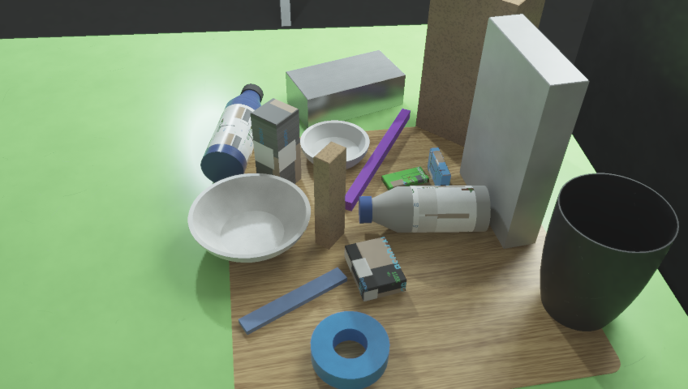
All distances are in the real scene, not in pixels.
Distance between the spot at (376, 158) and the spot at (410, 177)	51 mm
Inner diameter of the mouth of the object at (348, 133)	78 mm
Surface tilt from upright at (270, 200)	47 deg
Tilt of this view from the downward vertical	48 deg
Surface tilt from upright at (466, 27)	0 deg
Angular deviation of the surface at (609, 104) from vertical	0 deg
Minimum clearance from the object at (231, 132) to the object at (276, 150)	12 mm
